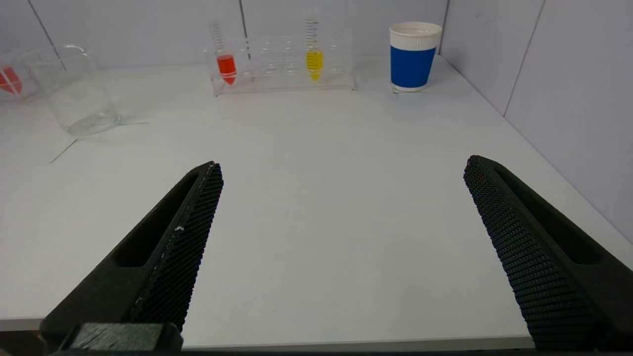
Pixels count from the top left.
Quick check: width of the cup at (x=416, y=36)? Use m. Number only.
0.06
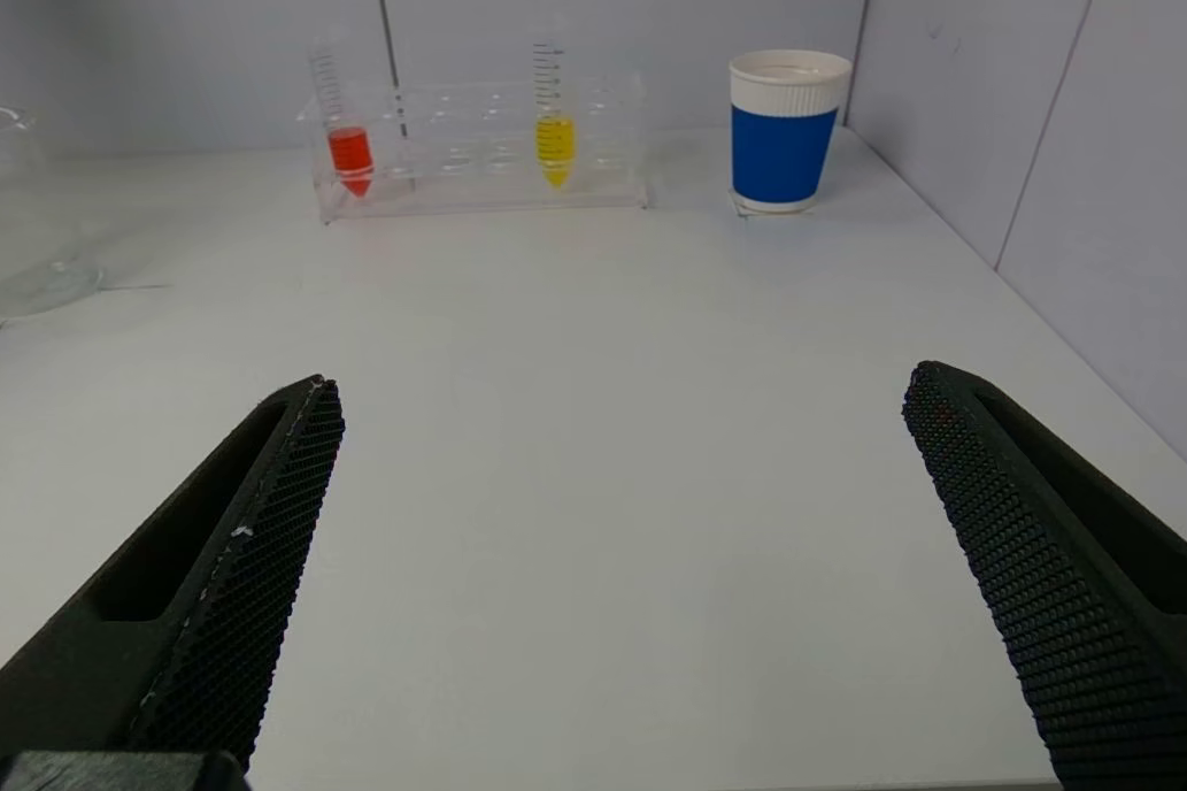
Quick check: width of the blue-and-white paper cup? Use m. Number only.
0.06
